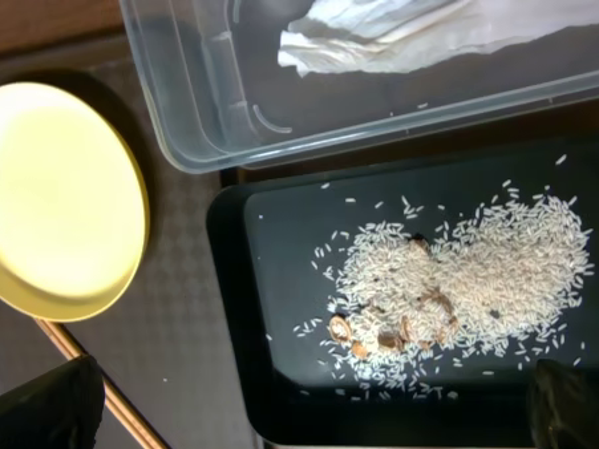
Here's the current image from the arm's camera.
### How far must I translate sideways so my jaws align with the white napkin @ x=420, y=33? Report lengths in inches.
That's 2.4 inches to the right.

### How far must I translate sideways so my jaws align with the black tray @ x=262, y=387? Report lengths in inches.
That's 1.5 inches to the left.

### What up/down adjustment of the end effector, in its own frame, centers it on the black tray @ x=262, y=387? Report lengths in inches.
It's 6.7 inches down.

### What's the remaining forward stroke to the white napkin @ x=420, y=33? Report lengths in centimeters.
Close to 19.9 centimeters.

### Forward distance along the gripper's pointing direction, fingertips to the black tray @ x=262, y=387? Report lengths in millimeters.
Something like 179 millimeters.

